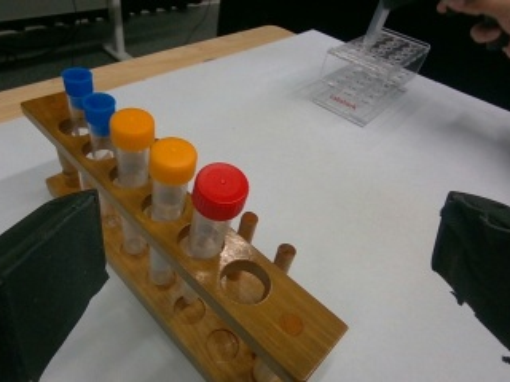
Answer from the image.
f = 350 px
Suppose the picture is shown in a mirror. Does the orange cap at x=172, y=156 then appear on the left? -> no
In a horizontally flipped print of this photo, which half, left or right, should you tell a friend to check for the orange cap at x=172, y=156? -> right
